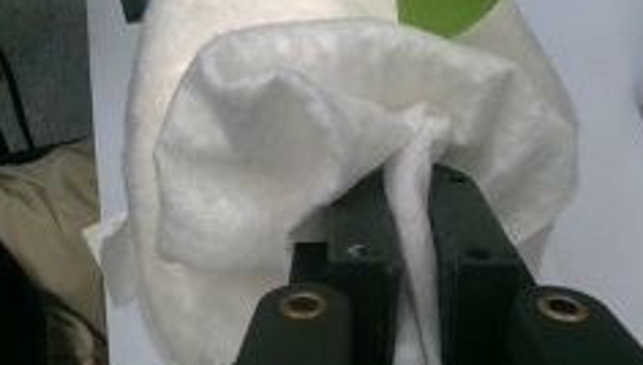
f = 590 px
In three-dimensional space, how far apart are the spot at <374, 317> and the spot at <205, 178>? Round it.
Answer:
Roughly 4 centimeters.
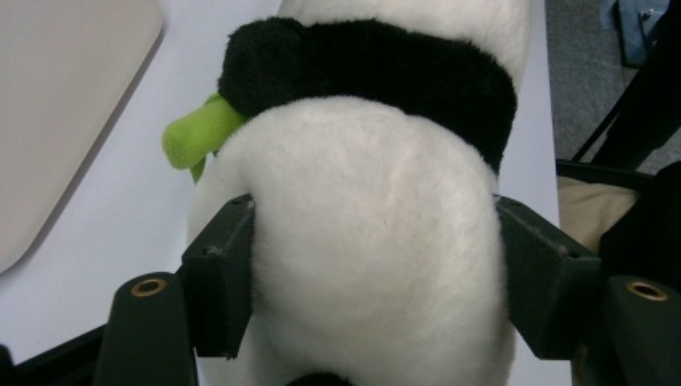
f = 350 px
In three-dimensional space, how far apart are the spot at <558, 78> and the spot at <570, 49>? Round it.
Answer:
Roughly 13 centimeters.
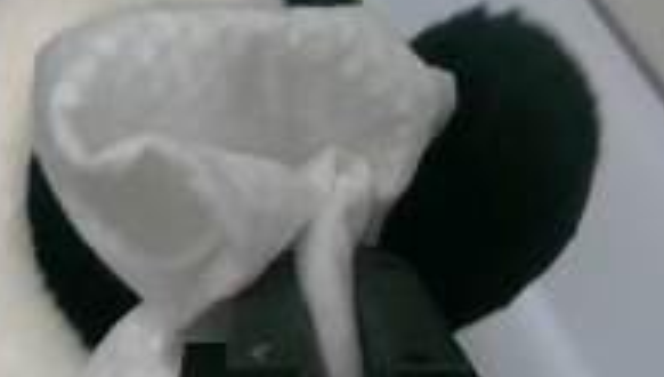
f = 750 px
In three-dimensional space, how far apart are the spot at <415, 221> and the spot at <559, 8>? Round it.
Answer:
Roughly 22 centimeters.
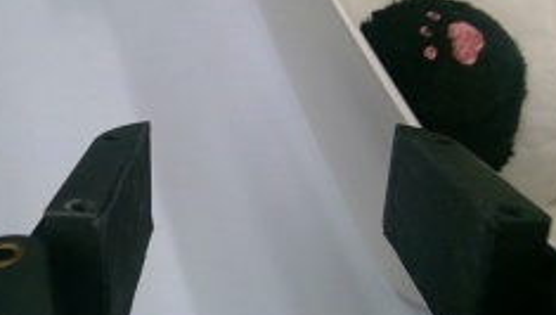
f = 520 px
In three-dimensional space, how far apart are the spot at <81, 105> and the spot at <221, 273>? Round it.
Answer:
Roughly 13 centimeters.
